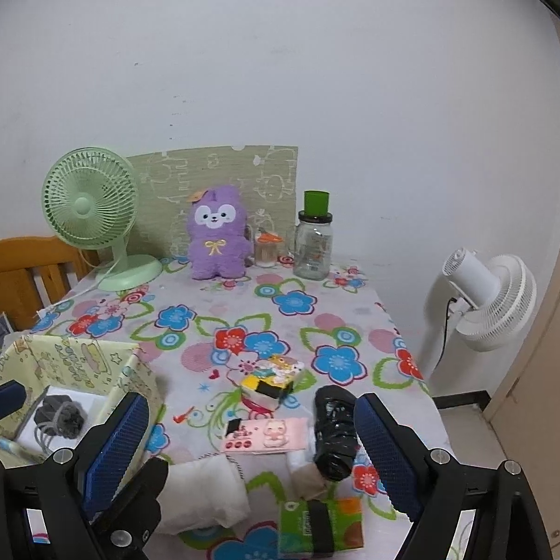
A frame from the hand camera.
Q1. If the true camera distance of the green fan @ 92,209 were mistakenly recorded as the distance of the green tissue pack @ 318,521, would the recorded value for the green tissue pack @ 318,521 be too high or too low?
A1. Too high

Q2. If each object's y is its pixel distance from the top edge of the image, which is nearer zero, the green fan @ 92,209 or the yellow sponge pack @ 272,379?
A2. The green fan

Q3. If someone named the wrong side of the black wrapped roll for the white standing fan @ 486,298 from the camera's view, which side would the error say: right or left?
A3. Left

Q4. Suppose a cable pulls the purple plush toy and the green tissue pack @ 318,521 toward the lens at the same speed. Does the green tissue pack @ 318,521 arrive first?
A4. Yes

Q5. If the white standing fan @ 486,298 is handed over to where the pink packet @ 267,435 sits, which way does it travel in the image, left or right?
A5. Left

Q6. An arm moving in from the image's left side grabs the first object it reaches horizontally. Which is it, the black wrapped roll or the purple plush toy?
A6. The purple plush toy

